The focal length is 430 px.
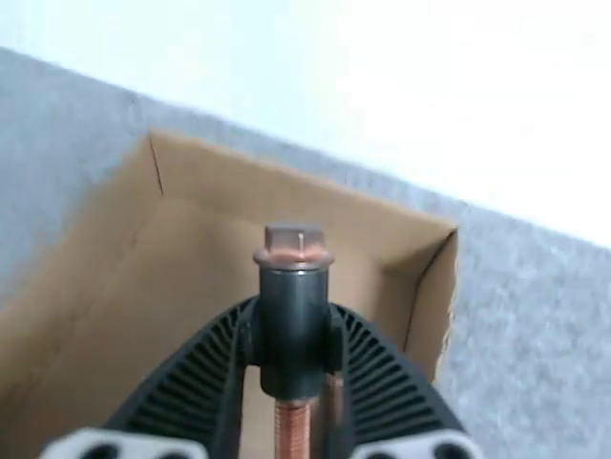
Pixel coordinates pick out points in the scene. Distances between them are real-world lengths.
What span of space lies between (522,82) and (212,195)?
0.530ft

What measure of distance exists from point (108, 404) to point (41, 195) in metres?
0.127

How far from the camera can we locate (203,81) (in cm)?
26.9

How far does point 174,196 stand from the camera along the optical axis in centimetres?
23.8

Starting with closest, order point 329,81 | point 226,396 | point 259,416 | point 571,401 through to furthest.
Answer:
point 226,396 < point 259,416 < point 571,401 < point 329,81

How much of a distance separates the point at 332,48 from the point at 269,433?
0.609 feet

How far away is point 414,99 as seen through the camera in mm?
230

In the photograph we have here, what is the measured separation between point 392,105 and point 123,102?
179 mm

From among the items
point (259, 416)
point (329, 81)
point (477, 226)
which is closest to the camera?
point (259, 416)

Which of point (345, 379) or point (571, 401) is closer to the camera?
point (345, 379)

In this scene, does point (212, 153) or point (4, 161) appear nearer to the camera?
point (212, 153)

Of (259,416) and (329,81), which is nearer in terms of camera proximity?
(259,416)

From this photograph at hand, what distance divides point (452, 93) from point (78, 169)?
21.3 cm

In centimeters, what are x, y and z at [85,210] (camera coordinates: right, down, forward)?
(-9.7, -0.8, 18.2)

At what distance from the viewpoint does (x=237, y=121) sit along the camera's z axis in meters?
0.288

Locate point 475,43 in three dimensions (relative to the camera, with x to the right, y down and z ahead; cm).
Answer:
(7.2, -8.5, 19.7)

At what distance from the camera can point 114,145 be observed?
26.6cm

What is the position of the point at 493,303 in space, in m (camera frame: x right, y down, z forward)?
(0.094, 0.039, 0.231)

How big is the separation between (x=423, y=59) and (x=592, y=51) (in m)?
0.072

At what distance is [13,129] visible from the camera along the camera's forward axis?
0.869 feet

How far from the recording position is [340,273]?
22.7cm

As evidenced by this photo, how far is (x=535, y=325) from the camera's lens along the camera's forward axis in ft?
0.741

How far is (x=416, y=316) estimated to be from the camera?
0.209 meters
